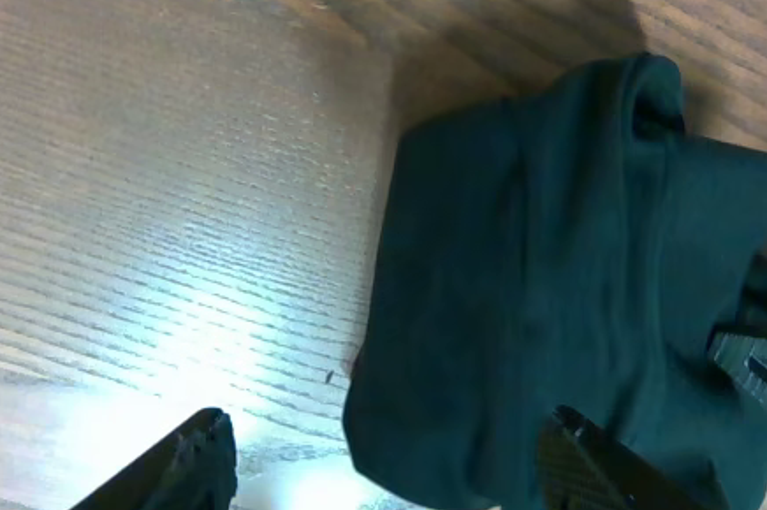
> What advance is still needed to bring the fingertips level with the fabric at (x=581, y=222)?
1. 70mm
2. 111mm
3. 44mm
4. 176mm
2.
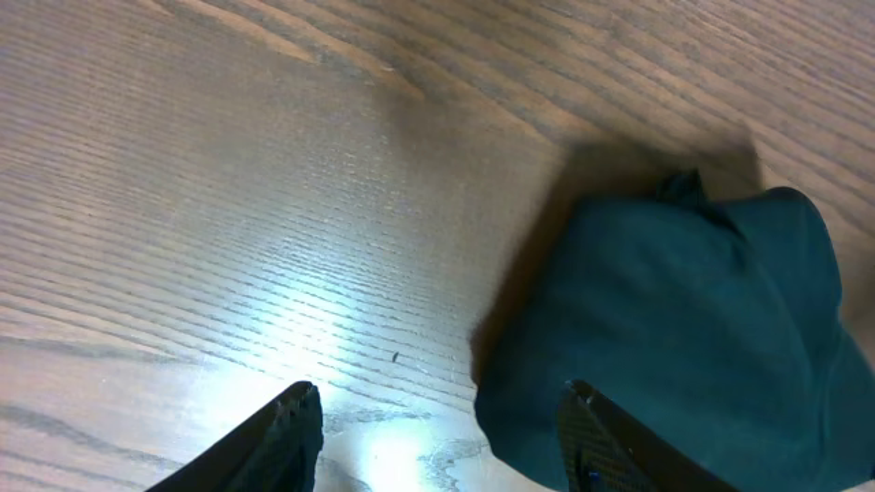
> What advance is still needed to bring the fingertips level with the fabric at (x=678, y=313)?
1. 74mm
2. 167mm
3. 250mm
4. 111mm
4.
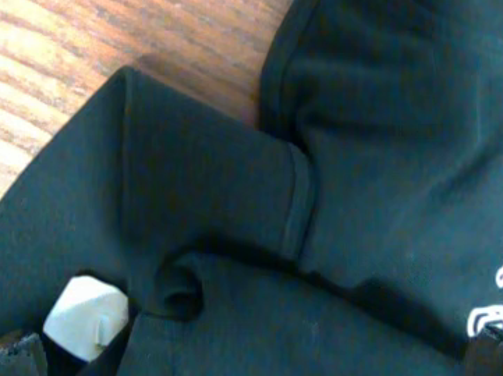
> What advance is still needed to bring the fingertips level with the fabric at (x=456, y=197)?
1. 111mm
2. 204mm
1.
